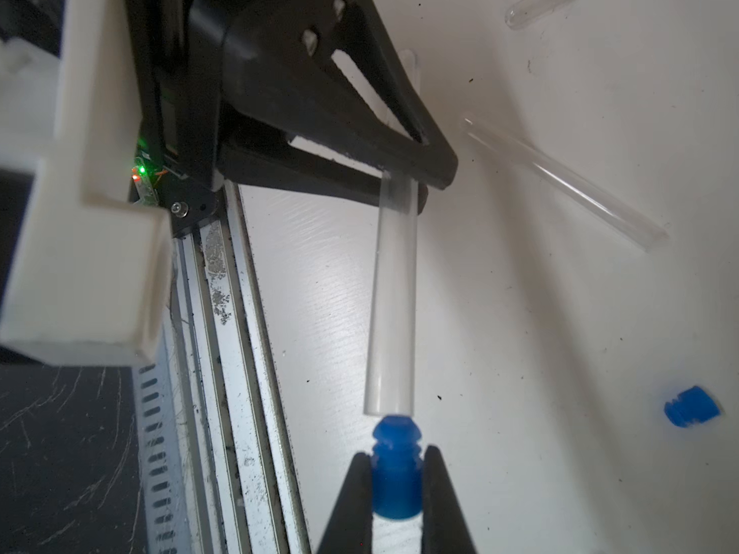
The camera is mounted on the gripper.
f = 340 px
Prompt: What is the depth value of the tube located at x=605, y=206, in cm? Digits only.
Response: 22.1

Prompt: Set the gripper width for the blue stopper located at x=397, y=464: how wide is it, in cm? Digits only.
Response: 1.3

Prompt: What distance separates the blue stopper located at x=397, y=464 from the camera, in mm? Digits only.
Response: 85

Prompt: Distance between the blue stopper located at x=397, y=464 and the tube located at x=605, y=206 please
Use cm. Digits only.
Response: 21.4

